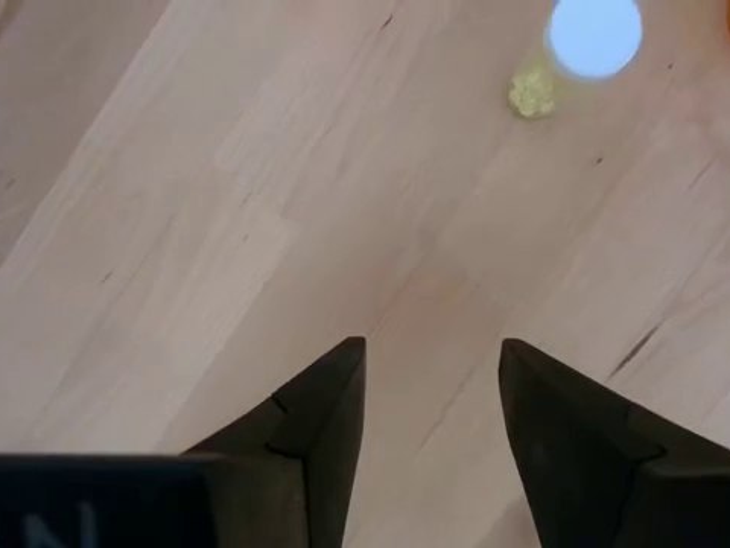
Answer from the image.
**Question:** Camera-wise, the point at [411, 475] or the point at [304, 417], which is closer?
**Answer:** The point at [304, 417].

**Question:** The point at [306, 448] and the point at [637, 259]: distance? No need to be exact.
**Answer:** 189 millimeters.

**Question:** As seen in the photo, which lies farther from the camera: the point at [637, 259] or the point at [327, 507]?
**Answer:** The point at [637, 259].

